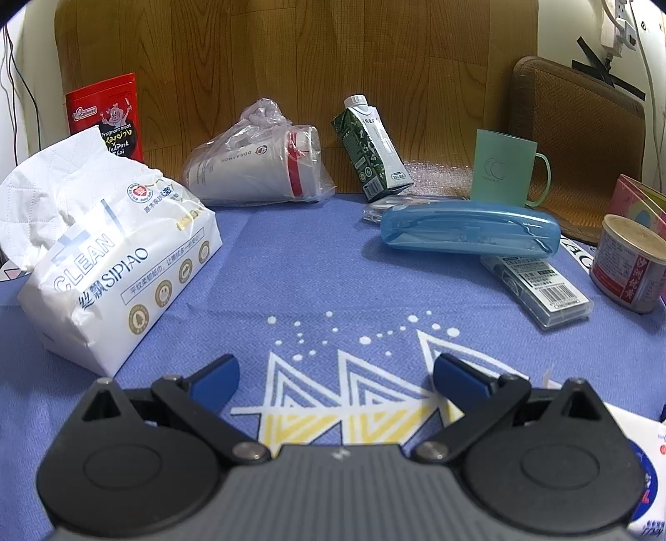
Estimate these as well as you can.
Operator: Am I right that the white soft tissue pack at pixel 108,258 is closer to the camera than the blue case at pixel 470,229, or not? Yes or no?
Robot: Yes
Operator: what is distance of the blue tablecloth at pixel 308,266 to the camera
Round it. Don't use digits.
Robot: Twenty-three centimetres
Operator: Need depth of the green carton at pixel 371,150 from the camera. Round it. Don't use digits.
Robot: Thirty-three centimetres
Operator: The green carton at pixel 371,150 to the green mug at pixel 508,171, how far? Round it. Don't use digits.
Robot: Seventeen centimetres
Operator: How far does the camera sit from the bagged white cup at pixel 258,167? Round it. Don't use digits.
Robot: Thirty-one centimetres
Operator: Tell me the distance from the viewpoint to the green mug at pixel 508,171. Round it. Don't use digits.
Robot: Thirty-one centimetres
